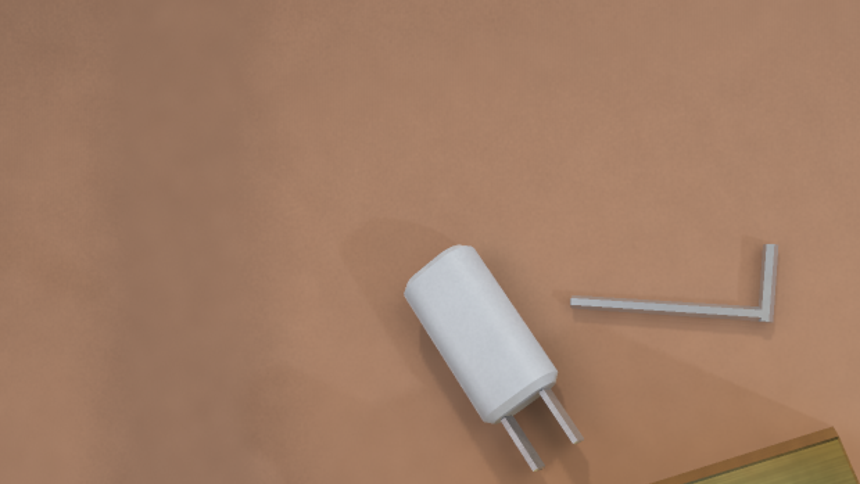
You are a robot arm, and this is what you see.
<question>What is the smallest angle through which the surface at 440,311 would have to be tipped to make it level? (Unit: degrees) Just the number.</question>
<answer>2</answer>
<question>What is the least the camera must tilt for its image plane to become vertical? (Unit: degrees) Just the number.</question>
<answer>63</answer>
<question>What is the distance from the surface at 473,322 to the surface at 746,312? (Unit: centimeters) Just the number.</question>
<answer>6.7</answer>
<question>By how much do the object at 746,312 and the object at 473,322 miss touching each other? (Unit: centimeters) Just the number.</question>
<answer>1.2</answer>
